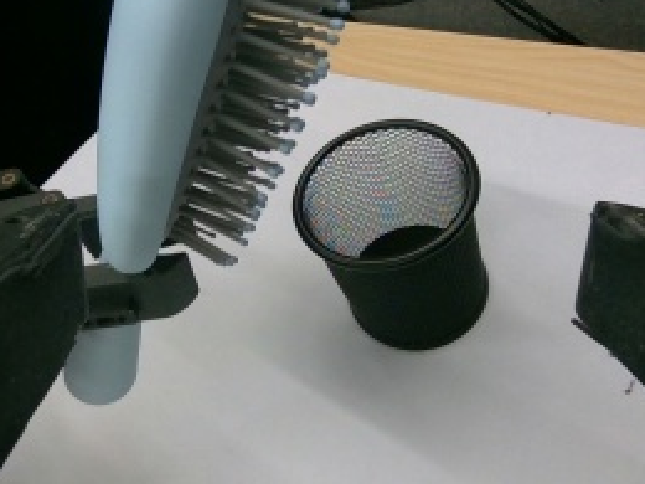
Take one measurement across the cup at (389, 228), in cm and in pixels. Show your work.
Physical size: about 12.3 cm
Edges: (381, 123), (398, 345)
Size in the image = sqrt((398 - 381)^2 + (345 - 123)^2) = 223 px
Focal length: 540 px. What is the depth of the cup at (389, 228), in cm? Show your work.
Depth = focal length * physical size / size in the image = 540 * 12.3 / 223 = 29.8 cm
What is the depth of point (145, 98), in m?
0.105
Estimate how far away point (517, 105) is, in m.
0.421
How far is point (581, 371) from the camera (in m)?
0.267
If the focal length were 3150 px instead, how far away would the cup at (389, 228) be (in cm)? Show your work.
Depth = focal length * physical size / size in the image = 3150 * 12.3 / 223 = 173.7 cm
